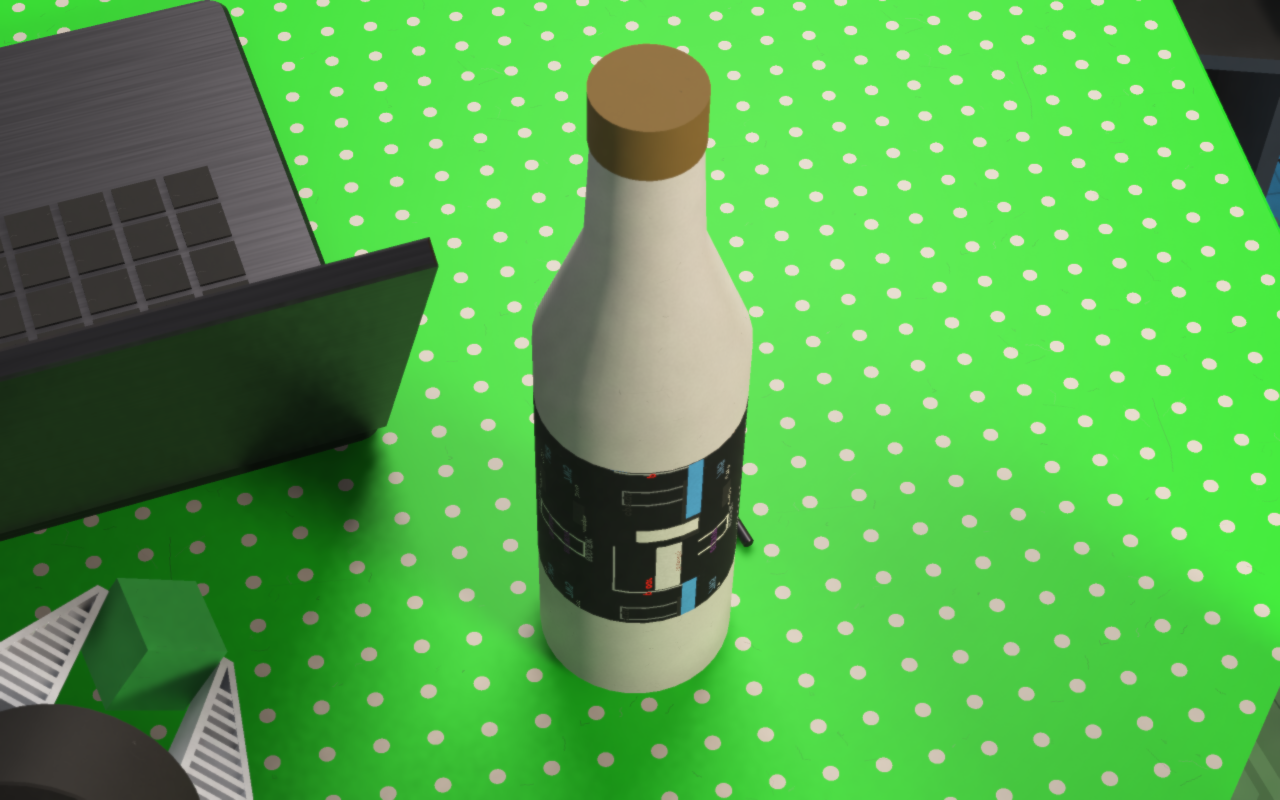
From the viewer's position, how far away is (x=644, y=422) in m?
0.630

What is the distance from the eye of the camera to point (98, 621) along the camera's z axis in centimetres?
63.7

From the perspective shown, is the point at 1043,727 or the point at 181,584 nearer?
the point at 181,584

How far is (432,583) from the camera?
762 mm

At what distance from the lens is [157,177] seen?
852mm

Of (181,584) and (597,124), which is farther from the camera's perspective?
(181,584)

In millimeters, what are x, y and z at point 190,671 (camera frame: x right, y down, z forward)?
(-119, 72, 635)

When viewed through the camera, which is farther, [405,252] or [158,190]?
[158,190]

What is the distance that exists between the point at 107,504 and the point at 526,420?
5.51 inches

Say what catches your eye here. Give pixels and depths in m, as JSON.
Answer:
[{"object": "bottle", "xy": [640, 393], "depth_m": 0.625}]

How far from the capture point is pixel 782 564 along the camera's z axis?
76.8cm

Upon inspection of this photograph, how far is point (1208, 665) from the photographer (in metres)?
0.747

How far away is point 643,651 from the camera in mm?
719

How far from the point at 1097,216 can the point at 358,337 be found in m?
0.325

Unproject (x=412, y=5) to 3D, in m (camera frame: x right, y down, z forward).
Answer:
(-0.088, -0.153, 0.926)

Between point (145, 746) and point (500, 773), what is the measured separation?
0.576ft

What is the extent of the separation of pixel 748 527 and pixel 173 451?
0.611 feet

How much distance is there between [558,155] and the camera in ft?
2.881
